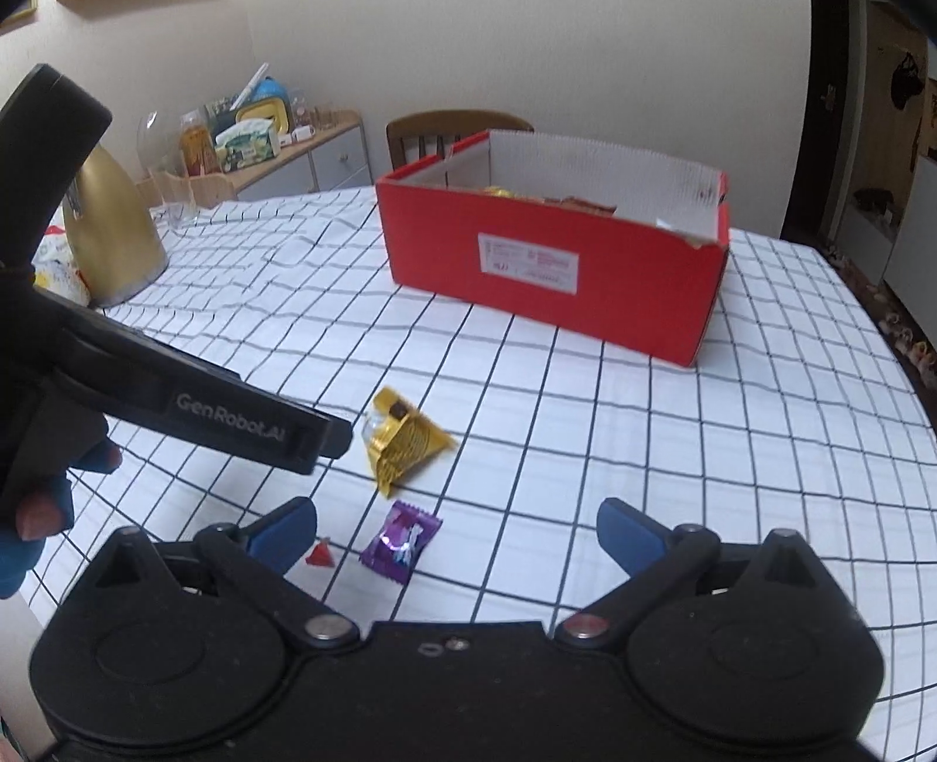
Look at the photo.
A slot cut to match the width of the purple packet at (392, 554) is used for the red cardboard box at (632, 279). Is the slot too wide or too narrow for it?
Too narrow.
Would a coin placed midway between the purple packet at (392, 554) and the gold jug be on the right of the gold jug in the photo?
Yes.
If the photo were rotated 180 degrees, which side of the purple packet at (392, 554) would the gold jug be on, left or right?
Right.
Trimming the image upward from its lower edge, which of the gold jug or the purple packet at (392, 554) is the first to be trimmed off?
The purple packet.
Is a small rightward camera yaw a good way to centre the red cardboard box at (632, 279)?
Yes.
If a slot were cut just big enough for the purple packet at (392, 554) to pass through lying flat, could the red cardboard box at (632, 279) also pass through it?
No.
